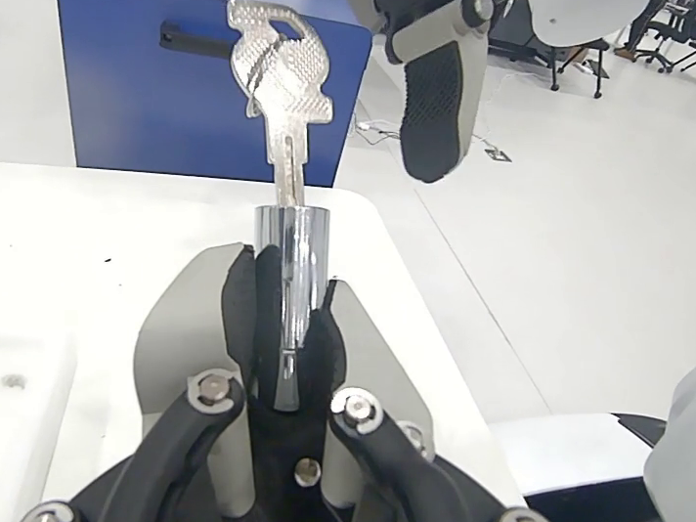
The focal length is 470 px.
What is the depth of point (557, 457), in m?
0.73
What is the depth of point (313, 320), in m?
0.11
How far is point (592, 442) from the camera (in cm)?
77.1
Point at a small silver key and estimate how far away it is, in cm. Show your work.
Pixel: (282, 72)
Edges: (247, 108), (323, 82)
Size in the image = √((323 − 247)² + (108 − 82)²) = 80 px
Actual size ≈ 2.2 cm
Distance from the camera = focal length × actual size ÷ size in the image = 470 × 2.2 ÷ 80 = 12.9 cm
